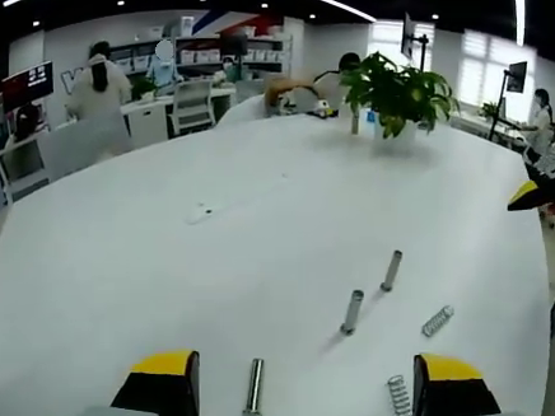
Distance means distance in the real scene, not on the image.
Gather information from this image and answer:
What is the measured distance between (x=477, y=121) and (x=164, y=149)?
3.65 metres

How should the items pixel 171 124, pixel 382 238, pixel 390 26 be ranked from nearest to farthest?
pixel 382 238
pixel 171 124
pixel 390 26

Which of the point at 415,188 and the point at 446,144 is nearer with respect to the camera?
the point at 415,188

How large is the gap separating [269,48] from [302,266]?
617.9cm

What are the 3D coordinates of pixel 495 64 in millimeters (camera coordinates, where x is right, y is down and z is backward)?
(4127, -3050, -3443)

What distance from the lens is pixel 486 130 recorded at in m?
2.44

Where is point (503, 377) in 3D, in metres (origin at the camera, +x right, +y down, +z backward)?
(0.237, 0.178, -0.166)

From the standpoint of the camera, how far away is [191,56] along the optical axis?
4.76 m

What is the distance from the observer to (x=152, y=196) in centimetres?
53.8

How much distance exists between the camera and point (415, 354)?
21.9cm

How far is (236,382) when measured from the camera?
0.676 feet

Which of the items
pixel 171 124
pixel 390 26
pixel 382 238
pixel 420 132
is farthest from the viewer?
pixel 390 26

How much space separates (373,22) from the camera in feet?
16.40

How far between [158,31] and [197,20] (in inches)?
35.94

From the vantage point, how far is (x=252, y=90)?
2711 mm

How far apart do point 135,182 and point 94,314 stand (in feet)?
1.36

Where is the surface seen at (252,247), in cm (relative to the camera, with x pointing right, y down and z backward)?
(-3.6, 5.6, -38.6)

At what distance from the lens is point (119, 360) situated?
214 mm

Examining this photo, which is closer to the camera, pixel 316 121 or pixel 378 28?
pixel 316 121

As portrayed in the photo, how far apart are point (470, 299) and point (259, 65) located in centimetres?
605.5

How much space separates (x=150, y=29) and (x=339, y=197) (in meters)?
5.72

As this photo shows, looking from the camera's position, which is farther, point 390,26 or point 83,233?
point 390,26

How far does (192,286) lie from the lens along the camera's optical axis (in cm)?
31.5
